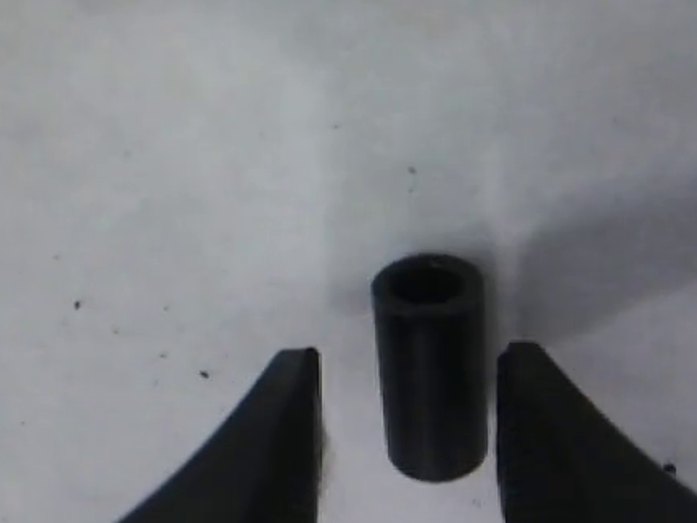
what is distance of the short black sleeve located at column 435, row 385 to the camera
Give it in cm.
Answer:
12.6 cm
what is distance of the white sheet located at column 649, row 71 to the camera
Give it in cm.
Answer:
10.9 cm
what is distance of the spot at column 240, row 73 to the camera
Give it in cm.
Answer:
12.4 cm
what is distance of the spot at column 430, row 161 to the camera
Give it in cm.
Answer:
12.4 cm
